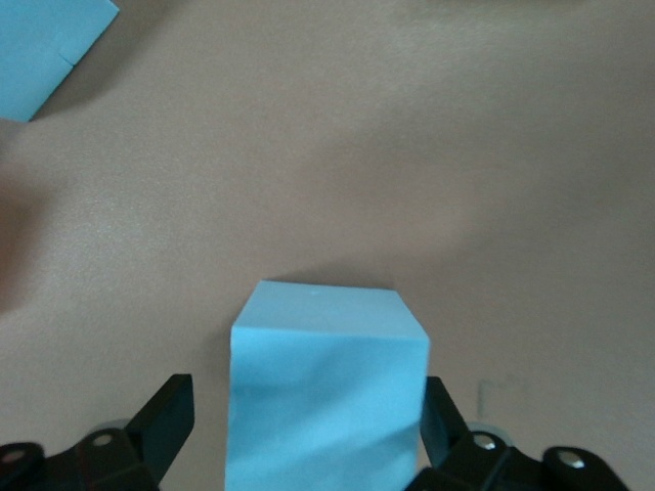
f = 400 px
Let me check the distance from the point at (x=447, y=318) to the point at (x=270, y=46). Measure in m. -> 0.139 meters
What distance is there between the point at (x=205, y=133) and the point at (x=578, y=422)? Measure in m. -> 0.219 meters
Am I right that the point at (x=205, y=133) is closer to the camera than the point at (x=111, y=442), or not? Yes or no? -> No
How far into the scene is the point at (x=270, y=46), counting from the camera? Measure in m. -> 0.160 meters
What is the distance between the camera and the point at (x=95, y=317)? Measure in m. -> 0.175 meters
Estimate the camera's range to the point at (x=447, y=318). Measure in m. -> 0.180 meters
